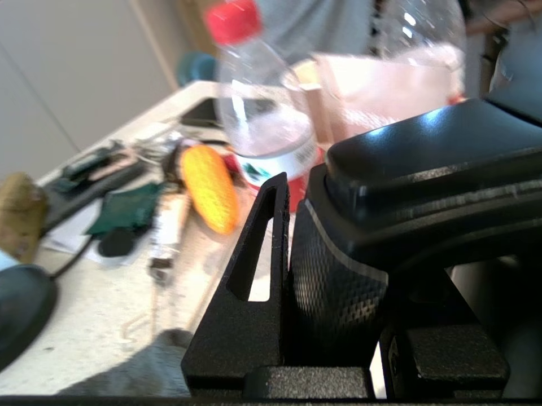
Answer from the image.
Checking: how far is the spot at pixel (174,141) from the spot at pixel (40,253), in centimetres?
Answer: The distance is about 21.3 cm.
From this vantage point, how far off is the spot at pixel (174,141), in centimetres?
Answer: Looks like 48.8 cm.
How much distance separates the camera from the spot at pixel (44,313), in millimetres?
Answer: Roughly 365 mm from the viewpoint.
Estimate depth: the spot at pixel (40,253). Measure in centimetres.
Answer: 45.9 cm, roughly.
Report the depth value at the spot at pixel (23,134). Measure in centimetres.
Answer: Its depth is about 150.9 cm.
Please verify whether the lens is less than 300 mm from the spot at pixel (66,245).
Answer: no
